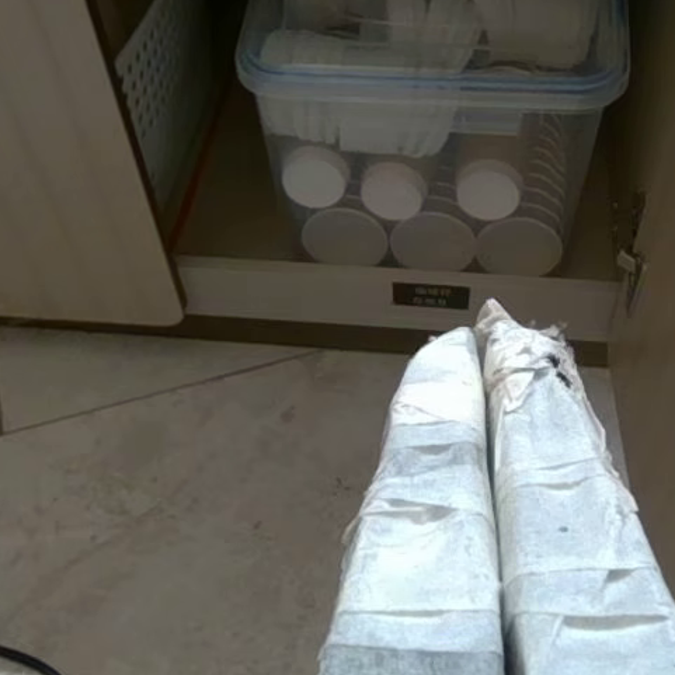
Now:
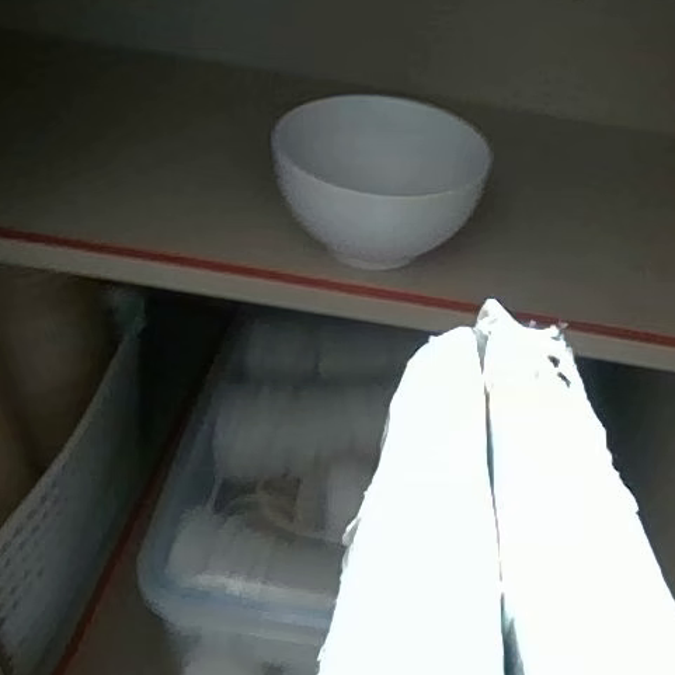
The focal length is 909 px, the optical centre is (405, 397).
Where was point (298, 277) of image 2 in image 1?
out of view
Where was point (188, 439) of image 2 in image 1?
out of view
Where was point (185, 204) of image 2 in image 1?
out of view
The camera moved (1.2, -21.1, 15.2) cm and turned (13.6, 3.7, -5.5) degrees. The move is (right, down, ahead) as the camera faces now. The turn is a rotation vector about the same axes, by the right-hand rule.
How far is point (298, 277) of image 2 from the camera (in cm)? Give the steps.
Same point in image 1: out of view, so can't triangulate
Depth ≈ 49.4 cm
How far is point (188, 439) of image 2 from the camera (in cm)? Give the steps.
Same point in image 1: out of view, so can't triangulate
Depth ≈ 66.9 cm
